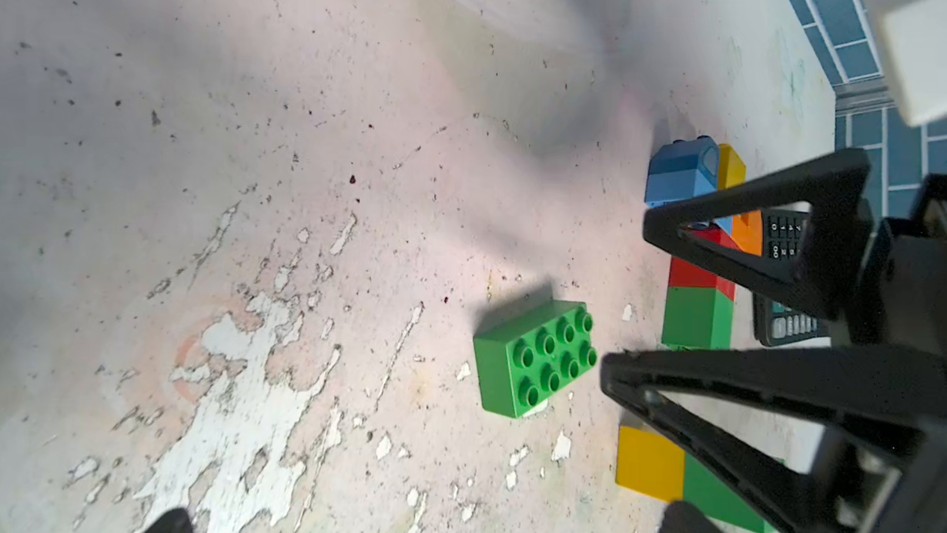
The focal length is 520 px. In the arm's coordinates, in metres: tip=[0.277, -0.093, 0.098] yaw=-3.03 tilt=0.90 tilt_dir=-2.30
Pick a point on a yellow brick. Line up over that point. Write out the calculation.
Yellow brick: pixel (652, 459)
Spot straight below the gripper: (232, 413)
Offset right in the image: about 0.232 m
Offset up in the image: about -0.062 m
Image right, in the arm's axes = (cos(yaw), sin(yaw)) = (cos(-3.03), sin(-3.03)) = (-0.994, -0.111)
Image up, in the arm's axes = (-sin(yaw), cos(yaw)) = (0.111, -0.994)
Move = offset right * image right + offset up * image up = 0.232 * (-0.994, -0.111) + (-0.062) * (0.111, -0.994) = (-0.237, 0.036) m
Target = tip + move = (0.277, -0.093) + (-0.237, 0.036) = (0.040, -0.057) m
Length of the move = sqrt((-0.237)^2 + 0.036^2) = 0.240 m
Lined up before moving (within 0.02 m)? 0.240 >= 0.02, so no
